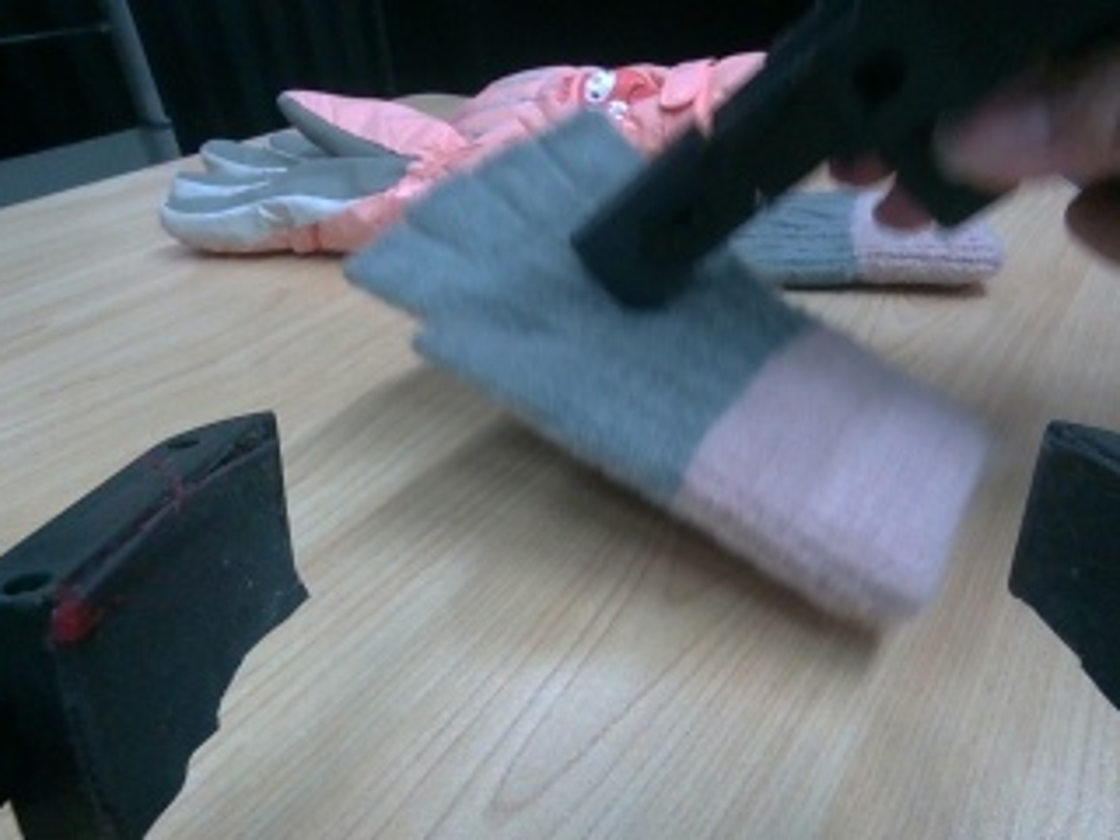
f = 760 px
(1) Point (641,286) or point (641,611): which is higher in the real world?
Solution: point (641,286)
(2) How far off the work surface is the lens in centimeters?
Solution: 13.2
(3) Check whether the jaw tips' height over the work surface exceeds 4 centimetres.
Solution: Yep
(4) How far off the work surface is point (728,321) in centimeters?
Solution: 4.5
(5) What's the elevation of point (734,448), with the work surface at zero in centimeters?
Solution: 3.3
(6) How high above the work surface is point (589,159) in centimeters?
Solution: 6.9
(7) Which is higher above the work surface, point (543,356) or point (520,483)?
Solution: point (543,356)
